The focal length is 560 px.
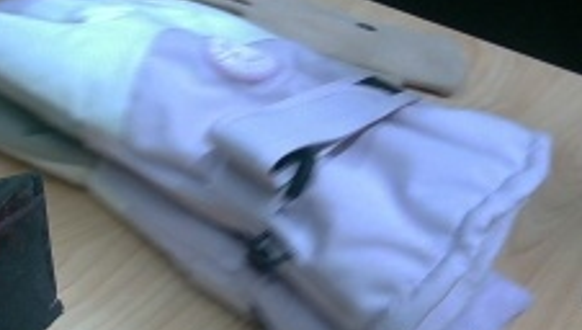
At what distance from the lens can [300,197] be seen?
0.173 m

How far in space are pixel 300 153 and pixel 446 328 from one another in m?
0.068

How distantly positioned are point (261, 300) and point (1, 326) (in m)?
0.120

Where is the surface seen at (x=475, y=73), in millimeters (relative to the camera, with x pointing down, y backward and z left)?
(-65, -406, -131)

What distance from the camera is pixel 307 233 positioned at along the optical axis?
17.1 centimetres

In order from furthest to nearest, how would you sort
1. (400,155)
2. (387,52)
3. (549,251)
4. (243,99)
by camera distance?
(387,52)
(549,251)
(243,99)
(400,155)

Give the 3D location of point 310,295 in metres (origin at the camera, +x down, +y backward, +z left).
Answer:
(0.040, -0.172, -0.006)

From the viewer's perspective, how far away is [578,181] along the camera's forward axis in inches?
12.03

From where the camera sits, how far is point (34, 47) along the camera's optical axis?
0.723 feet

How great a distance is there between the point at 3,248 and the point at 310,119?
0.122 metres

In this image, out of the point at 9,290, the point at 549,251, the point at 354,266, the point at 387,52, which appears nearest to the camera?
the point at 9,290

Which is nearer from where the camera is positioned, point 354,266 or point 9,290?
point 9,290

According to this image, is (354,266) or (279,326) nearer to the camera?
(354,266)

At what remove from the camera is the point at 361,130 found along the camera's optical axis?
0.186 meters

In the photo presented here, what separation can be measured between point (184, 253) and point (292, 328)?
0.180ft

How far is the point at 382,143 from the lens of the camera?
185mm

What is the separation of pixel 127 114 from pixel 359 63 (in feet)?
0.683

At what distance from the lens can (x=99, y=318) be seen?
19.2cm

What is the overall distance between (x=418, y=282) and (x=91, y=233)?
0.452 feet

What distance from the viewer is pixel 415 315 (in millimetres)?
151

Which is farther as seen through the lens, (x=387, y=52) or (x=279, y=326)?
(x=387, y=52)

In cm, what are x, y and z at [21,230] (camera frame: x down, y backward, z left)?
(1.0, -7.9, 3.9)

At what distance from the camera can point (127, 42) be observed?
214 millimetres
